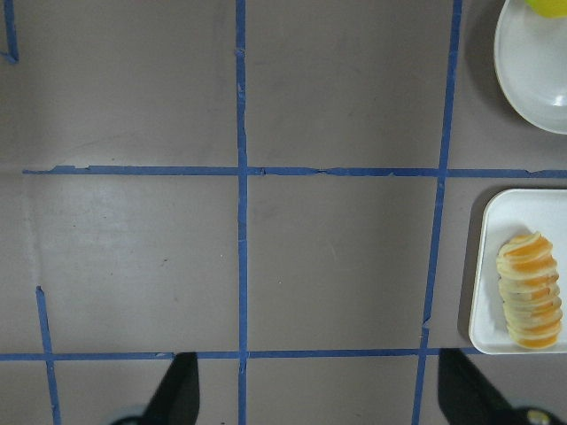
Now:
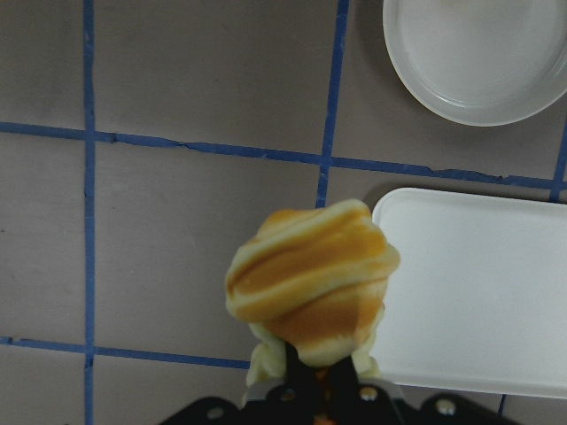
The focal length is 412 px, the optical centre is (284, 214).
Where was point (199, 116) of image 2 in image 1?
[336, 146]
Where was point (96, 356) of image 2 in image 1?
[248, 359]
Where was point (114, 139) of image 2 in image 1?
[264, 172]
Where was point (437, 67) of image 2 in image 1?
[533, 88]
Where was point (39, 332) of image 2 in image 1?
[199, 344]
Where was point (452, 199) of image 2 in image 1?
[548, 195]
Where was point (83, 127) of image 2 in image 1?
[237, 165]
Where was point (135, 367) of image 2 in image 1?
[282, 365]
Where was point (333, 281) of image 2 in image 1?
out of view
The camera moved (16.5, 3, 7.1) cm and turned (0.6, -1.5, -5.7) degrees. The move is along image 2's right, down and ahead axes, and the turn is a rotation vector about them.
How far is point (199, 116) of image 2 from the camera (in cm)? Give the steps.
Match in image 1: (336, 146)
Lens distortion: small
With the camera's turn undone = (336, 146) rotated by (-0.6, 1.5, 5.7) degrees = (353, 156)
Shift in x = 353 − 199 = 154 px
Pixels from centre = 353 − 284 = 69 px
Depth = (focal length × move right − pixels from centre × move ahead) ÷ shift = (412 × 16.5 − 69 × 7.1) ÷ 154 = (6798 − 489.9) ÷ 154 = 6308.1 ÷ 154 = 41.0 cm
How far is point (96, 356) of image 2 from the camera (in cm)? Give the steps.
Match in image 1: (248, 359)
Lens distortion: small
With the camera's turn undone = (248, 359) rotated by (-0.6, 1.5, 5.7) degrees = (244, 360)
Shift in x = 244 − 96 = 148 px
Pixels from centre = 244 − 284 = -40 px
Depth = (focal length × move right − pixels from centre × move ahead) ÷ shift = (412 × 16.5 − (-40) × 7.1) ÷ 148 = (6798 − (-284)) ÷ 148 = 7082 ÷ 148 = 47.9 cm
